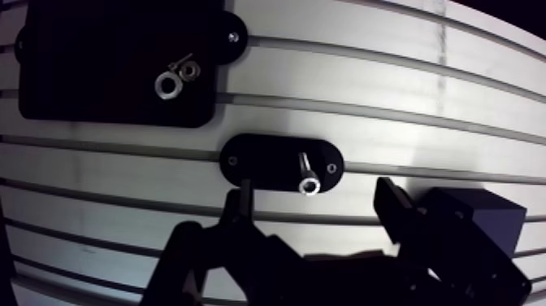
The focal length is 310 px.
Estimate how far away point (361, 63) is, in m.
0.252
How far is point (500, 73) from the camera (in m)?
0.251
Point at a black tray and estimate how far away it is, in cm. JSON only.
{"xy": [97, 58], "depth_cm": 24.1}
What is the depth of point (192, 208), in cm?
27.9
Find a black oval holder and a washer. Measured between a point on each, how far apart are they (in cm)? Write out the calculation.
Black oval holder: at (264, 160), depth ≈ 25.2 cm
Washer: at (168, 84), depth ≈ 24.7 cm
Gap across the image ≈ 10.2 cm
Depth gap = 25.2 - 24.7 = 0.5 cm
Straight-line distance = √(gap across the image² + depth gap²) = √(10.2² + 0.5²) = 10.2 cm
